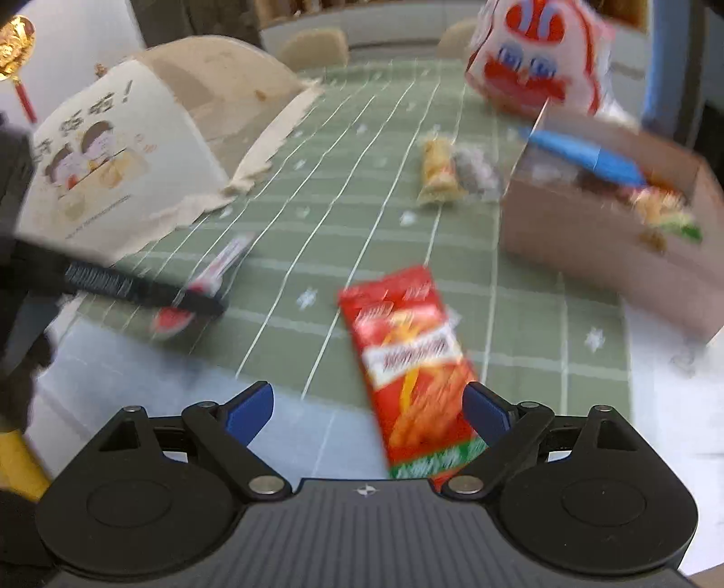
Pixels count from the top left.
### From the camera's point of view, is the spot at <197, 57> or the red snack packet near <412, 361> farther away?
the spot at <197, 57>

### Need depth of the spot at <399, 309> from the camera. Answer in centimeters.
21.0 centimeters

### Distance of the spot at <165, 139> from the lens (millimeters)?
321 millimeters

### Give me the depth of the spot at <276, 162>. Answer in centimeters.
39.4 centimeters

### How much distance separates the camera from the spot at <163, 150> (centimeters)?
32.4 centimeters

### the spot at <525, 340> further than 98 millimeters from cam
yes

